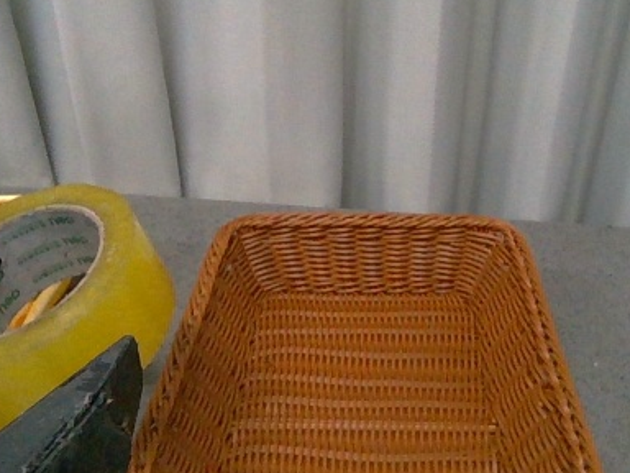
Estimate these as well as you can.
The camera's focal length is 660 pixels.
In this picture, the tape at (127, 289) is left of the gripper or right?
Left.
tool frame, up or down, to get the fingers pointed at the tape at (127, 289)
Down.
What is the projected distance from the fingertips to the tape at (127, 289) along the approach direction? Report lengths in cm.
~18.2 centimeters.
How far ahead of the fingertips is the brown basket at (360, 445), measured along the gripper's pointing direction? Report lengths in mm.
~205 millimeters.
